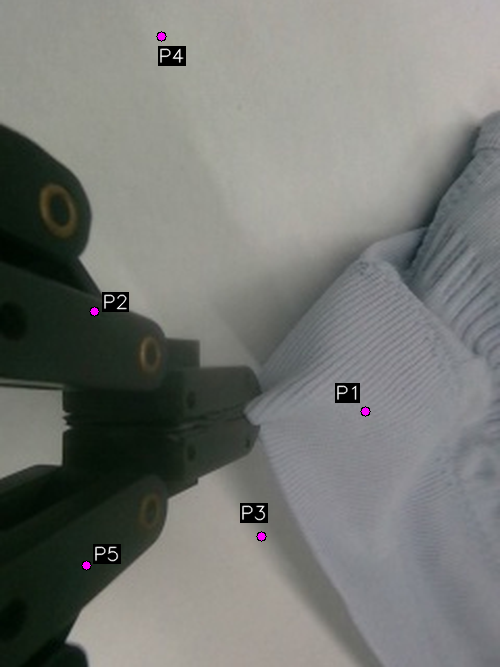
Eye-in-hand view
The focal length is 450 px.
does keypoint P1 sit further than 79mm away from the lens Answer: Yes
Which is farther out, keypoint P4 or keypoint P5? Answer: Keypoint P4
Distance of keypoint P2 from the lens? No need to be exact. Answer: 61mm
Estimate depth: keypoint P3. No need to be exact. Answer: 162mm
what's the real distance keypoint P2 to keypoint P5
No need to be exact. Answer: 33mm
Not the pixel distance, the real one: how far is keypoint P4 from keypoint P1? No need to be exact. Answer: 106mm
